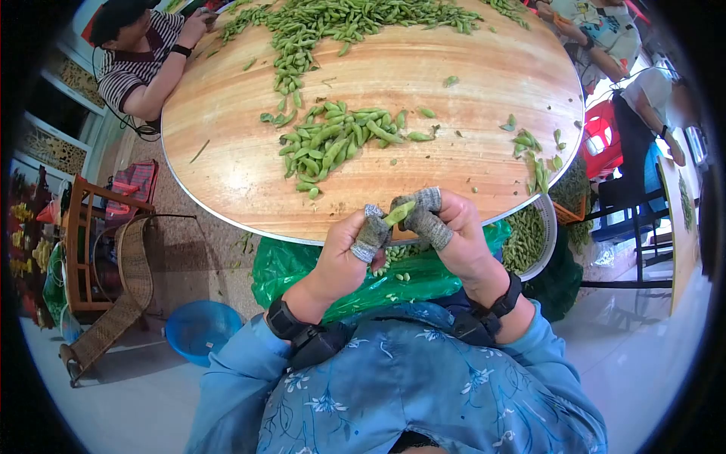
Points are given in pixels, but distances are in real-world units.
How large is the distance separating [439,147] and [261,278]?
0.442 m

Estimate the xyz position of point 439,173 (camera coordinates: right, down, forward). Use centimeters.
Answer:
(10.3, -6.6, 29.4)

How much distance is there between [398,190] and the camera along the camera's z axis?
29.5 cm

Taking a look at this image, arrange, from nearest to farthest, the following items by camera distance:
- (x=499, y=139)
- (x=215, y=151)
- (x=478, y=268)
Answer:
(x=478, y=268) < (x=499, y=139) < (x=215, y=151)

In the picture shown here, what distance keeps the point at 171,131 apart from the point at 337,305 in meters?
0.539

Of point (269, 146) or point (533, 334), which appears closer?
point (533, 334)

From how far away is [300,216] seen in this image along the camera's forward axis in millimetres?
305

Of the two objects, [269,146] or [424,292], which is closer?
[269,146]

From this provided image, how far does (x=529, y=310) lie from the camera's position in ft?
0.728

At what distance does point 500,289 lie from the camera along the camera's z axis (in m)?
0.213

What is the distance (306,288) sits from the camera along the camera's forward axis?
0.227 m

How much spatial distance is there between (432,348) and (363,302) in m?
0.216

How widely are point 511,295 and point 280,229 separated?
30.2cm

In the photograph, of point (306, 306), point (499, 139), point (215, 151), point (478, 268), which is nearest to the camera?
point (478, 268)

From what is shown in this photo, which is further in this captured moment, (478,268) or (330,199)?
(330,199)

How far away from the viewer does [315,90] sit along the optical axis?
33.6 cm

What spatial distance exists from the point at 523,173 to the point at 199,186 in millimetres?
531

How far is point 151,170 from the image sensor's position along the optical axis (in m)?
1.233

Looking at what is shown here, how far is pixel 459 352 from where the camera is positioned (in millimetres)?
181

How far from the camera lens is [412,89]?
31.9 cm

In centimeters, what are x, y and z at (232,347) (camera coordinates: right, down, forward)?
(-15.9, 15.4, 22.5)

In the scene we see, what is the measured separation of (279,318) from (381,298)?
215 mm

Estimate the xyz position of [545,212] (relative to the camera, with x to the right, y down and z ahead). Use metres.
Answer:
(0.782, -0.043, 0.768)
